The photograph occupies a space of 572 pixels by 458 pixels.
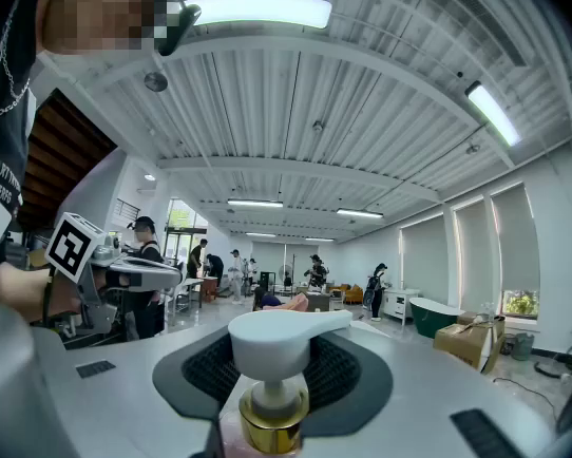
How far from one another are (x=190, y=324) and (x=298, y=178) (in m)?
3.47

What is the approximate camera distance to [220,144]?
203.8 centimetres

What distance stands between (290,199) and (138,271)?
148.49 inches

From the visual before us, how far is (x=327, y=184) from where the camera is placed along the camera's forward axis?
3.04 meters

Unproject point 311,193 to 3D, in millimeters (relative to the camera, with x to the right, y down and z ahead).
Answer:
(572, -782, 3456)

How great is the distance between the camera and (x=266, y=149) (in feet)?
7.13

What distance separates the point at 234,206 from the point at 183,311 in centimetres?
294.5

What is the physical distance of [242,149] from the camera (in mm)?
2169

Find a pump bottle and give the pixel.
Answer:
(271, 423)

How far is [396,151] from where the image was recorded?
76.82 inches

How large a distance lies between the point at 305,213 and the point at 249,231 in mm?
2145

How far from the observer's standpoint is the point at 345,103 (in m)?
1.40

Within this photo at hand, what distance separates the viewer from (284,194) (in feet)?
11.76

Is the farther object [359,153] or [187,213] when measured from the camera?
[187,213]

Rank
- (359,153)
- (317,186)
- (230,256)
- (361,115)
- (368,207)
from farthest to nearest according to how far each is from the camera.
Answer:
(230,256), (368,207), (317,186), (359,153), (361,115)

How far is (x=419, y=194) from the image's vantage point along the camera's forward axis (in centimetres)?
264.6

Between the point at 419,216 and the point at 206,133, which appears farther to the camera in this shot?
the point at 419,216

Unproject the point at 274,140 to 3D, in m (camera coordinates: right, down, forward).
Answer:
(-0.140, -1.206, 2.022)
